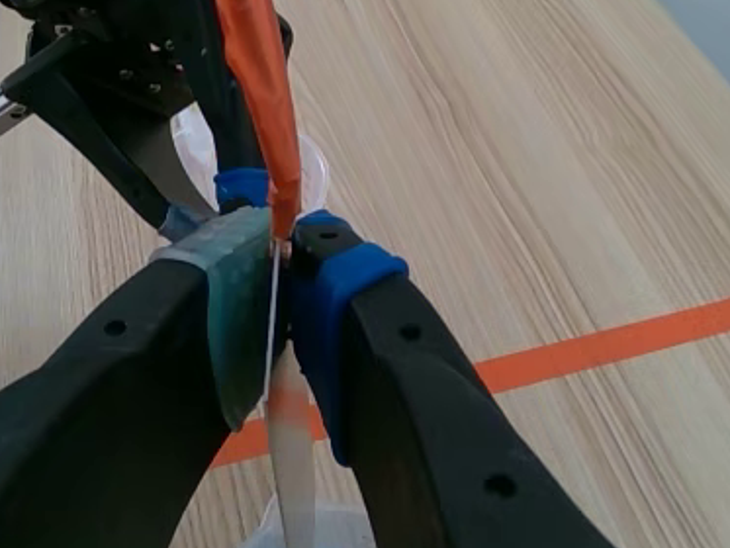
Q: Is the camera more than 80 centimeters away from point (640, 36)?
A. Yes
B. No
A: B. No
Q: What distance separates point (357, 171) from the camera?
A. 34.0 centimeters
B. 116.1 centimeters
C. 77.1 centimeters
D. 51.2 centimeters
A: D. 51.2 centimeters
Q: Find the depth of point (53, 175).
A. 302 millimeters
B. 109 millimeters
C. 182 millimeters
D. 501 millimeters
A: D. 501 millimeters
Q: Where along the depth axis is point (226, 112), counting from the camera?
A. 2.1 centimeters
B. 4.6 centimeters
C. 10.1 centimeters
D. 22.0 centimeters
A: D. 22.0 centimeters
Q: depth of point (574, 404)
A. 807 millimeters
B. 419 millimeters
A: B. 419 millimeters
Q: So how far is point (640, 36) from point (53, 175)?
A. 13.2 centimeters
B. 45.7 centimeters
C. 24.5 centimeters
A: B. 45.7 centimeters
